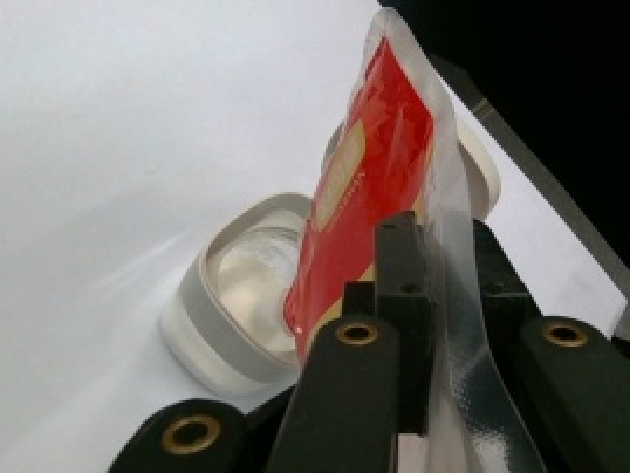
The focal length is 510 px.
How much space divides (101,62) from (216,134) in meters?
0.084

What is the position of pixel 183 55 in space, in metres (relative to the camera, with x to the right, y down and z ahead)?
(-0.092, -0.130, 0.377)

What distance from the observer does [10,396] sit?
258mm

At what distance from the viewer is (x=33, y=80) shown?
326mm

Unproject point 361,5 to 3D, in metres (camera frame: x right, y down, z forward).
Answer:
(0.045, -0.217, 0.478)

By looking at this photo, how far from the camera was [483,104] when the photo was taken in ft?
3.980

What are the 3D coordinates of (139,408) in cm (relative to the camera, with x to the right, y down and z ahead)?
(-9.1, 9.1, 27.7)

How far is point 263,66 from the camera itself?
1.322 ft

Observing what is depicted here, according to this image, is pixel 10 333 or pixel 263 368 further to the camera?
pixel 10 333

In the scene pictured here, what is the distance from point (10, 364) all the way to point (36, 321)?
0.075 ft

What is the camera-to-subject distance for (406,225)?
0.106 metres

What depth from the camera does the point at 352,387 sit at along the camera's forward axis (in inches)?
2.53

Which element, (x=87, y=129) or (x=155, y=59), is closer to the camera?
(x=87, y=129)

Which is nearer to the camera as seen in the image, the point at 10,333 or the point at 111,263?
the point at 10,333

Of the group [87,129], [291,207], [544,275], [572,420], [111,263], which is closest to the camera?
[572,420]

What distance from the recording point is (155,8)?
0.384 meters

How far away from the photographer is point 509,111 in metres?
1.180

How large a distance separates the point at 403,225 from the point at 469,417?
4.7 centimetres

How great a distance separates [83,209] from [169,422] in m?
0.272

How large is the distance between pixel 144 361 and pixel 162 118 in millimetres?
161

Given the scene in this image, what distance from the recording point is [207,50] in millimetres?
388

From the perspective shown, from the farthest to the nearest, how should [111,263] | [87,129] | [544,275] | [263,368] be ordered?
1. [544,275]
2. [87,129]
3. [111,263]
4. [263,368]

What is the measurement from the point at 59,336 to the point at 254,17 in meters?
0.281
